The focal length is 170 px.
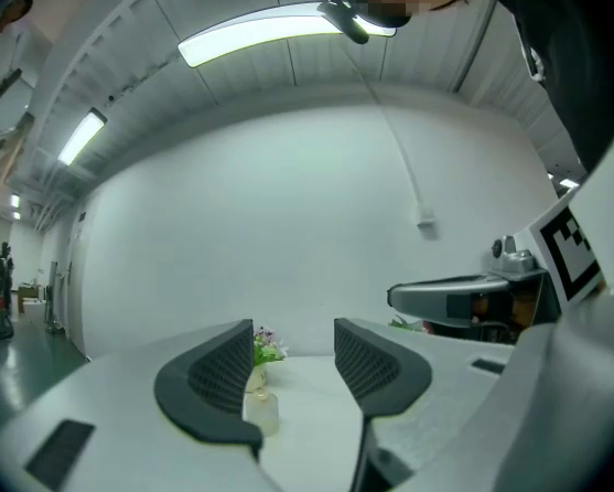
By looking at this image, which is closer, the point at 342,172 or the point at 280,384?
the point at 280,384

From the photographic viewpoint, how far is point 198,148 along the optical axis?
95.9 centimetres

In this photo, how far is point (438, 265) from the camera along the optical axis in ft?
2.233

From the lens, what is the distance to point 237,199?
0.843 metres

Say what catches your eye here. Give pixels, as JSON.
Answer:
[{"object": "jar", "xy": [264, 412]}, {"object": "flowers", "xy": [268, 346]}]

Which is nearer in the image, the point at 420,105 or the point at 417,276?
the point at 417,276

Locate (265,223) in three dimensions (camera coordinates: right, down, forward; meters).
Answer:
(-0.207, -0.112, 0.800)

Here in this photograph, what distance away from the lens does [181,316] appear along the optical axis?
2.515 ft

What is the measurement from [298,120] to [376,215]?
766 millimetres

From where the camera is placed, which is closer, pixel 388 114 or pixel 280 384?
pixel 280 384

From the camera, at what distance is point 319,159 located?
0.830m

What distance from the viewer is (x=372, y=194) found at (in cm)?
76.7

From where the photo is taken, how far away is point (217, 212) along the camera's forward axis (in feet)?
2.767

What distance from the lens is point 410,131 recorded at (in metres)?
0.812

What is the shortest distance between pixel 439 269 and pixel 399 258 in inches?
8.54

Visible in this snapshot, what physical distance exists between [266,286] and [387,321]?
22.32 inches

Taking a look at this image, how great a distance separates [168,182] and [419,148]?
168.5 cm

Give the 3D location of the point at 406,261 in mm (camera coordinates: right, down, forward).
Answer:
(451, 74, 699)
